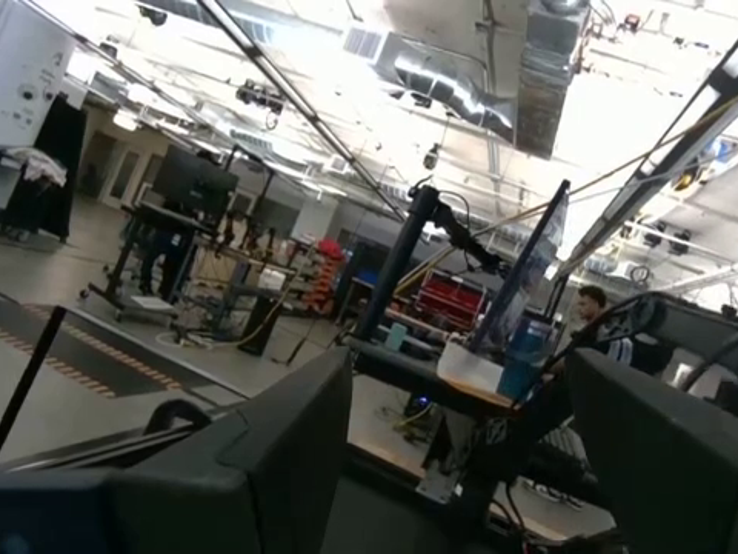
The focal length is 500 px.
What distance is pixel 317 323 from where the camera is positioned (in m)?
5.03

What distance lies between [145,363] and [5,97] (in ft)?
8.90

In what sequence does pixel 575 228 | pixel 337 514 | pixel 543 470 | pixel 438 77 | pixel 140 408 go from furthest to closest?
pixel 575 228 → pixel 438 77 → pixel 140 408 → pixel 543 470 → pixel 337 514

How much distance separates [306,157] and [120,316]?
242.4 cm

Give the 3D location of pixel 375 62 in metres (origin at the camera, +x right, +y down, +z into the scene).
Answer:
(0.058, -1.539, 3.588)

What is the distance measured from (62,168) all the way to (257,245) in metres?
1.70

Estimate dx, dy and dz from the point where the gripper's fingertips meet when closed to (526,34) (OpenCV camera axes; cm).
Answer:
(82.4, -131.7, 248.2)

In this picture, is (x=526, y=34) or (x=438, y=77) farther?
(x=438, y=77)

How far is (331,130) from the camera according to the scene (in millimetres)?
5018

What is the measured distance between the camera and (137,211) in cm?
391.4

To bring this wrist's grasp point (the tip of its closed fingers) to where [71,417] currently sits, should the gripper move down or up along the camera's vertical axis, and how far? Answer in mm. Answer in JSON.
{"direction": "down", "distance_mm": 538}

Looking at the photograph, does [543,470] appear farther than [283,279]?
No

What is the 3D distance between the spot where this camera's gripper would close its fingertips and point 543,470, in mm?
838

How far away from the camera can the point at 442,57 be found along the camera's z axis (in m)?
3.52

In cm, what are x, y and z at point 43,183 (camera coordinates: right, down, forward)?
(-274.8, -79.1, 449.8)

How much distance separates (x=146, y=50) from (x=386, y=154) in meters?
2.53

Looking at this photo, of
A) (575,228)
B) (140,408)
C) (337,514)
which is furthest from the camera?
(575,228)

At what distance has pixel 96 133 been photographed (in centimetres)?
530.7

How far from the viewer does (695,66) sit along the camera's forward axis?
8.545 feet

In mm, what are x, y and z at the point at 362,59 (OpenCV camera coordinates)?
(-42, -1573, 3624)

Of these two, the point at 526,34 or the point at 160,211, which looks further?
the point at 160,211

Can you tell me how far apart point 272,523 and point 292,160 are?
5.33 metres

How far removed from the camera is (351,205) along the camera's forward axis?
5.07 m

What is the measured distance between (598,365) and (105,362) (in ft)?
9.95

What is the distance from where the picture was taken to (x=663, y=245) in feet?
14.52

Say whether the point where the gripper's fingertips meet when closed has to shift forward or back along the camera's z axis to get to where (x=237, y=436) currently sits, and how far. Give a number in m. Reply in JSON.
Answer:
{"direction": "back", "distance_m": 0.040}

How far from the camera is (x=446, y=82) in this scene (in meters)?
3.52
